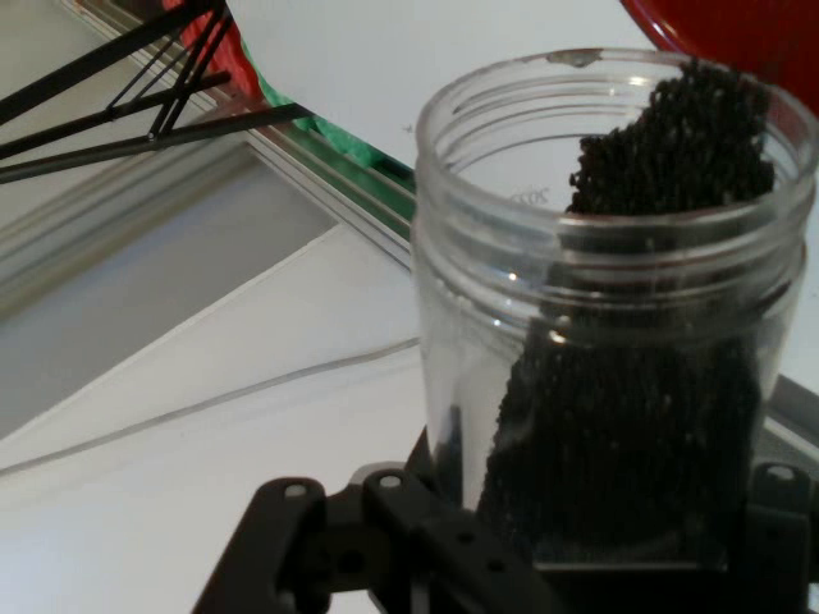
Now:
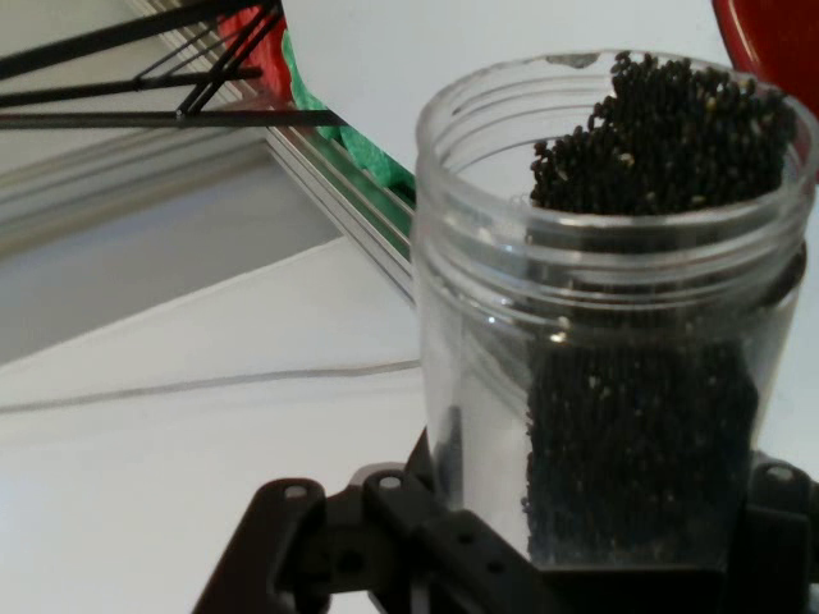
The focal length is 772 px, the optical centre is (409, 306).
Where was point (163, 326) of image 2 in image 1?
[182, 346]
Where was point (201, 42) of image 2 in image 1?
[167, 55]
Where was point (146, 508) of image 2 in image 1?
[197, 525]
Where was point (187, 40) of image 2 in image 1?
[153, 56]
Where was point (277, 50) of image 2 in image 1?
[238, 50]
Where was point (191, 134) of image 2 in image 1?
[173, 153]
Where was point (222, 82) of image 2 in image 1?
[188, 96]
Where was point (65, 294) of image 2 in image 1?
[84, 333]
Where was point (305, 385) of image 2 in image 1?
[327, 378]
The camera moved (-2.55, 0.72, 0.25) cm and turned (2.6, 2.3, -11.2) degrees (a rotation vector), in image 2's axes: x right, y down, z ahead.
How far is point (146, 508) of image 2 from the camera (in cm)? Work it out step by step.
In image 1: (197, 525)
Lens distortion: small
With the camera's turn undone = (197, 525) rotated by (-2.6, -2.3, 11.2) degrees = (117, 516)
Parallax in x = 117 − 146 = -29 px
Pixels from centre = 117 − 409 = -292 px
Depth = (focal length × move right − pixels from centre × move ahead) / parallax = (772 × (-2.55) − (-292) × 0.25) / (-29) = (-1968.6 − (-73)) / (-29) = -1895.6 / (-29) = 65.4 cm
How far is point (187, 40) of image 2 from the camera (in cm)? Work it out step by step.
In image 1: (153, 56)
Lens distortion: small
With the camera's turn undone = (153, 56) rotated by (-2.6, -2.3, 11.2) degrees = (173, 43)
Parallax in x = 173 − 187 = -14 px
Pixels from centre = 173 − 409 = -236 px
Depth = (focal length × move right − pixels from centre × move ahead) / parallax = (772 × (-2.55) − (-236) × 0.25) / (-14) = (-1968.6 − (-59)) / (-14) = -1909.6 / (-14) = 136.4 cm
